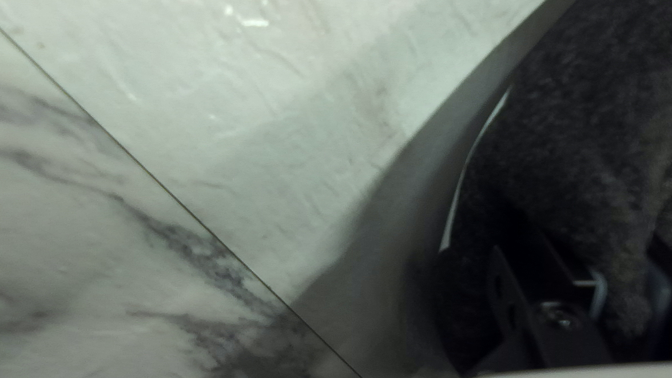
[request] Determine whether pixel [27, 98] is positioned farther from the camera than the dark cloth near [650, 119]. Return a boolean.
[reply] false
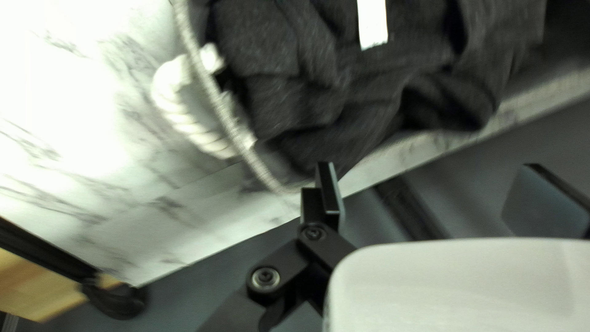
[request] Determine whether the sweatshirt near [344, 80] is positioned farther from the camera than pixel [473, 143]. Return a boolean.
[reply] false
